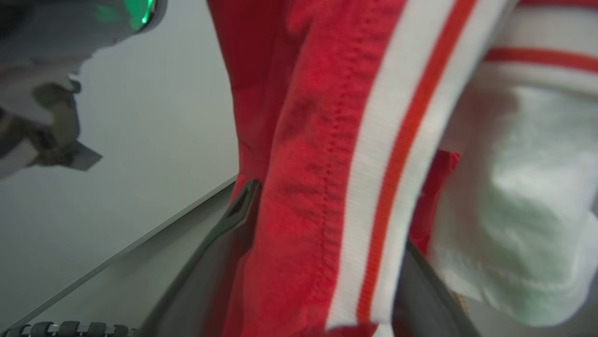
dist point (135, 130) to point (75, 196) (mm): 157
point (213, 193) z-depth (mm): 622
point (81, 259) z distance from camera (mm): 453
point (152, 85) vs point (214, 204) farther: point (214, 204)
